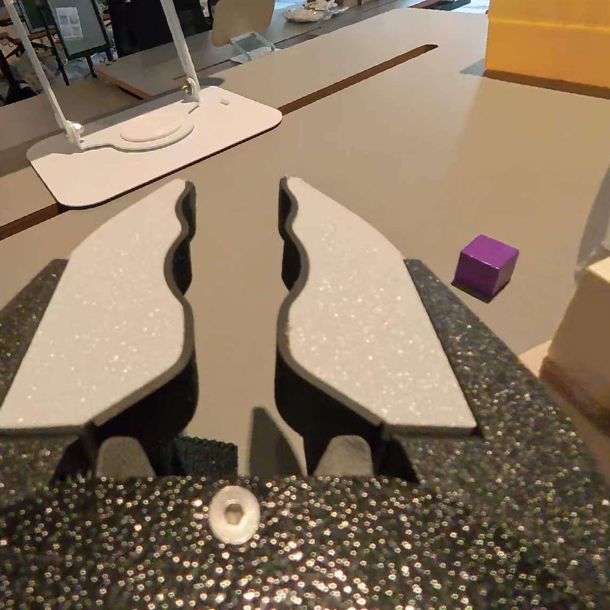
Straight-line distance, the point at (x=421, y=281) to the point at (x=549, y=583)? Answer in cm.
~5.2 centimetres
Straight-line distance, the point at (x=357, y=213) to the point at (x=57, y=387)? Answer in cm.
~25.0 centimetres
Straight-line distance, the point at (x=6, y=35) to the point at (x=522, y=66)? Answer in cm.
~380.8 centimetres
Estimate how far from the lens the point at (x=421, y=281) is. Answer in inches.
~3.8 inches
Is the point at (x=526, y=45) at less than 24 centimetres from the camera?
Nope
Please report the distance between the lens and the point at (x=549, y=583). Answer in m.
~0.057 metres
